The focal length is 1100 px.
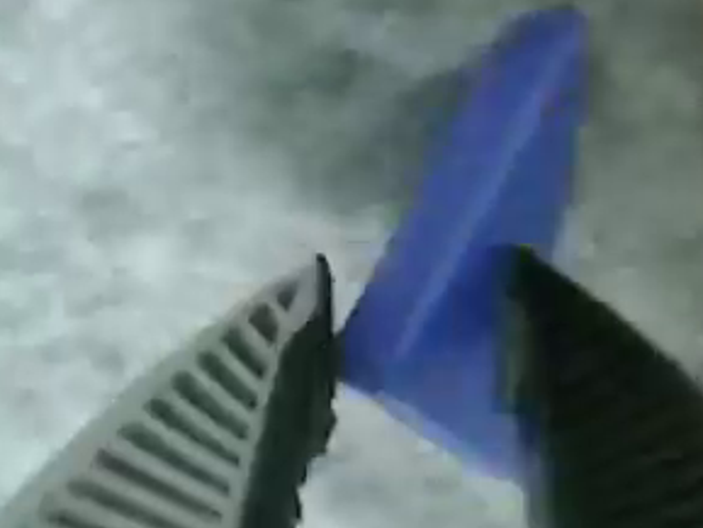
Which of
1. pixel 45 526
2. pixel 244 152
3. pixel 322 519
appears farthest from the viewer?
pixel 322 519

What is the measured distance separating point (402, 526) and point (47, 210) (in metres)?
0.06

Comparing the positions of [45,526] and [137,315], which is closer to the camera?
[45,526]

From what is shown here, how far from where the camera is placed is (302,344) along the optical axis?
0.366ft

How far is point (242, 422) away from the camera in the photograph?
101mm

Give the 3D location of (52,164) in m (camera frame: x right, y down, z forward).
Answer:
(-0.032, -0.011, 0.120)

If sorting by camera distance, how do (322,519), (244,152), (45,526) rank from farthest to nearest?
(322,519) > (244,152) > (45,526)

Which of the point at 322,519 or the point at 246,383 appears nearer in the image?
the point at 246,383

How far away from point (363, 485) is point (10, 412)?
44 millimetres

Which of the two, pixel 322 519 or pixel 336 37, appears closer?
pixel 336 37

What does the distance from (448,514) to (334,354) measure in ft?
0.11

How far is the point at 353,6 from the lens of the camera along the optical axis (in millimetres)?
105

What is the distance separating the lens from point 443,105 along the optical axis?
0.11 meters

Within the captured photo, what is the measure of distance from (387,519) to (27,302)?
52 millimetres

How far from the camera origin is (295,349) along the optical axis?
110 mm

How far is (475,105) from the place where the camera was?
11.2 centimetres

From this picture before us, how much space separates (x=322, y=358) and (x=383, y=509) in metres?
0.04

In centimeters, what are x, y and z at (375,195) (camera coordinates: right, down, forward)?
(0.3, -0.7, 11.9)

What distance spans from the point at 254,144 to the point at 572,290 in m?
0.04

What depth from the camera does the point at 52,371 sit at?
0.449ft

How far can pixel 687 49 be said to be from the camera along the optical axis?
0.346ft

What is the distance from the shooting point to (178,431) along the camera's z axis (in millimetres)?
101

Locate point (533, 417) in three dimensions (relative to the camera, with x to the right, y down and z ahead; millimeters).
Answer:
(17, 14, 103)
